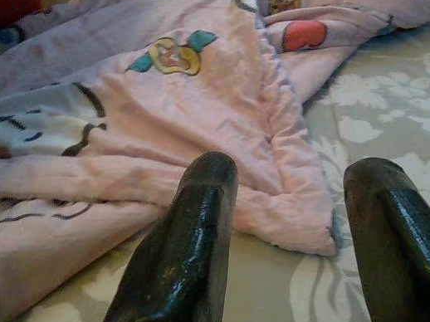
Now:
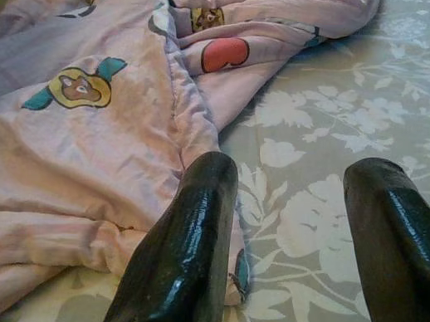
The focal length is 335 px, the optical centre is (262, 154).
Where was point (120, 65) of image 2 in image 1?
[211, 38]
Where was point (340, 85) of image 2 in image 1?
[412, 73]
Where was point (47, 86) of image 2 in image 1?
[147, 52]
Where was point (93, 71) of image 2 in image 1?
[184, 42]
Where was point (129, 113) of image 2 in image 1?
[220, 81]
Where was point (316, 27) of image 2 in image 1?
[390, 16]
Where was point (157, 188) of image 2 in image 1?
[252, 149]
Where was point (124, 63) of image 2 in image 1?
[215, 36]
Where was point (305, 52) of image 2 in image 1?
[374, 40]
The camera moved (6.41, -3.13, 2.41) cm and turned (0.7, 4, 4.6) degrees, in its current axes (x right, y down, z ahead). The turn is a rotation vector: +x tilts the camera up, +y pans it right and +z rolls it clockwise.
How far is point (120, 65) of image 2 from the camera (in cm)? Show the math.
Same point in image 1: (211, 38)
Lens distortion: small
With the camera's turn undone = (211, 38) rotated by (-0.7, -4, -4.6) degrees = (178, 46)
Disparity in x = 178 - 120 = 58 px
Pixels from centre = 178 - 262 = -84 px
Depth = (focal length * move right - pixels from centre * move ahead) / disparity = (335 * 6.41 - (-84) * 2.41) / 58 = (2147.35 - (-202.44)) / 58 = 2349.79 / 58 = 40.5 cm
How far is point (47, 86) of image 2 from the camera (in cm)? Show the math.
Same point in image 1: (147, 52)
Lens distortion: small
With the camera's turn undone = (147, 52) rotated by (-0.7, -4, -4.6) degrees = (113, 64)
Disparity in x = 113 - 47 = 66 px
Pixels from centre = 113 - 262 = -149 px
Depth = (focal length * move right - pixels from centre * move ahead) / disparity = (335 * 6.41 - (-149) * 2.41) / 66 = (2147.35 - (-359.09)) / 66 = 2506.44 / 66 = 38.0 cm
